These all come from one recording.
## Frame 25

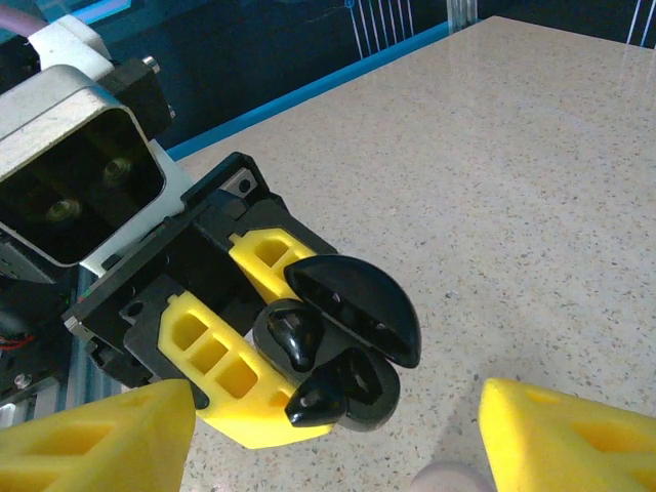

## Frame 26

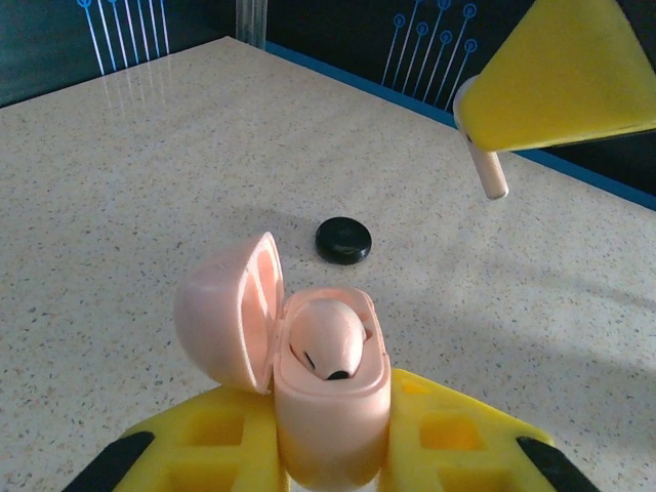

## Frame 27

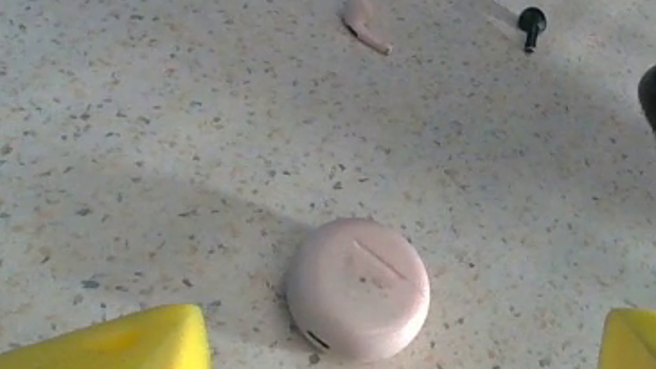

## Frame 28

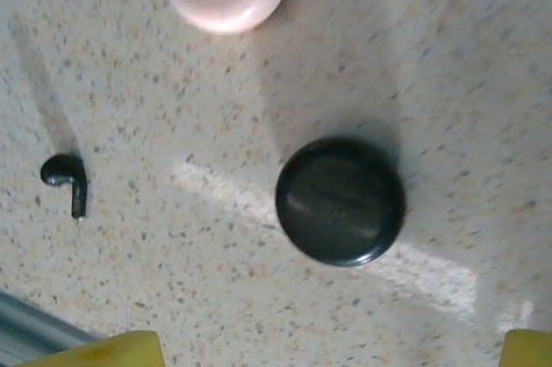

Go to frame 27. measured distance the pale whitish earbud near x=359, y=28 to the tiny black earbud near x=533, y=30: 0.107 m
